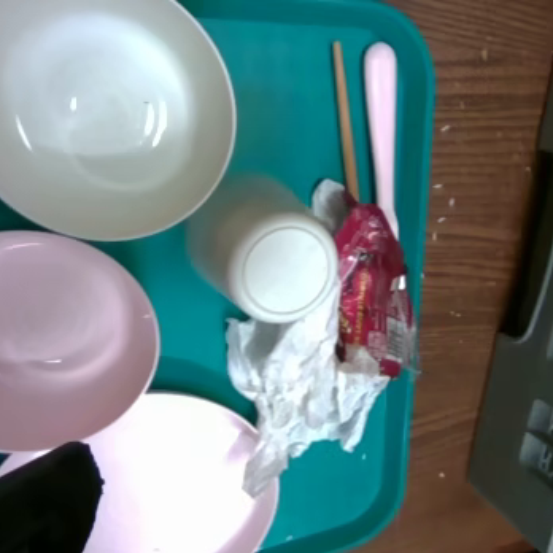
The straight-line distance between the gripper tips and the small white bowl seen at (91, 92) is 25 centimetres.
